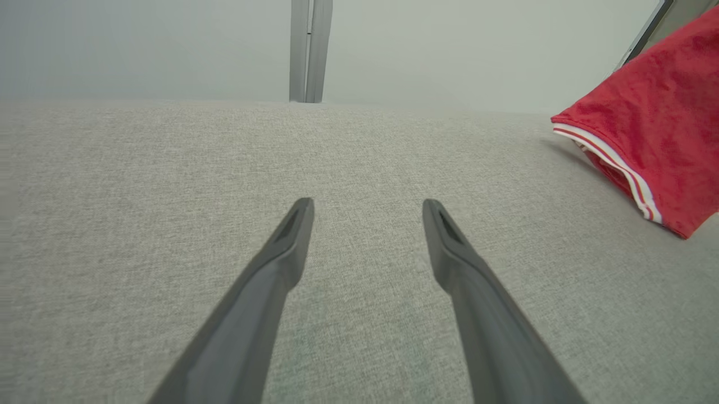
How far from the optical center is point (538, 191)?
257 millimetres

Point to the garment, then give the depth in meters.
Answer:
(656, 129), 0.281 meters

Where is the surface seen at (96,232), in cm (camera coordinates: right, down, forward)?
(-14.2, 2.2, 14.1)

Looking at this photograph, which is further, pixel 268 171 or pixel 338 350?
pixel 268 171

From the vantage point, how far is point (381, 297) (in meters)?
0.145

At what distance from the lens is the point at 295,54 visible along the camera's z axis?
1.840 feet

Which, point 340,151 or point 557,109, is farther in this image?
point 557,109

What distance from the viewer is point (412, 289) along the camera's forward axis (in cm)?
15.2

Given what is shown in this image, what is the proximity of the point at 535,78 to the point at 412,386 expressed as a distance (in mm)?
946

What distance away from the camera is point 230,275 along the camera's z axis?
0.138 metres

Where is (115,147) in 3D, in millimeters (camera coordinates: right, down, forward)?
(-182, -33, 197)

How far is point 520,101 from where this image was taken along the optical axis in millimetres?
841

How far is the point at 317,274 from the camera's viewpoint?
14.8cm

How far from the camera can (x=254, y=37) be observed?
20.40 inches

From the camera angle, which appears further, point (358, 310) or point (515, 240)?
point (515, 240)

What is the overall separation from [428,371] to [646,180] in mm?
330

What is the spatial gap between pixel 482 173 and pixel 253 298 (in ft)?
0.813

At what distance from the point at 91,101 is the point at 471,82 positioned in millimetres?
776
